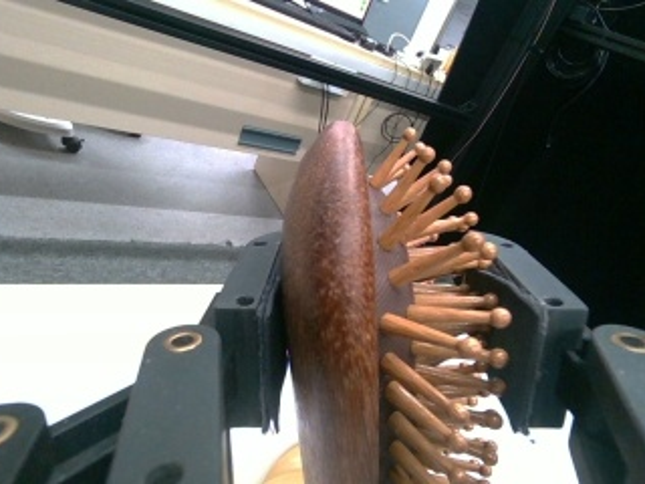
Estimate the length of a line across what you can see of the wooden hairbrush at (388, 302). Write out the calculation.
Physical size: about 4.4 cm
Opposite edges: (285, 302), (496, 302)
Size in the image = 496 - 285 = 211 px
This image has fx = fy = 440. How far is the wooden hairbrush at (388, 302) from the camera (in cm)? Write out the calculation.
Distance = focal length * physical size / size in the image = 440 * 4.4 / 211 = 9.2 cm
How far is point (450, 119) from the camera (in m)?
1.27
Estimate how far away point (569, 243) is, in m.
1.26
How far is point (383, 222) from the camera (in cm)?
11.5
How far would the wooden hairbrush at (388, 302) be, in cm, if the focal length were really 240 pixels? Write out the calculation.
Distance = focal length * physical size / size in the image = 240 * 4.4 / 211 = 5.0 cm
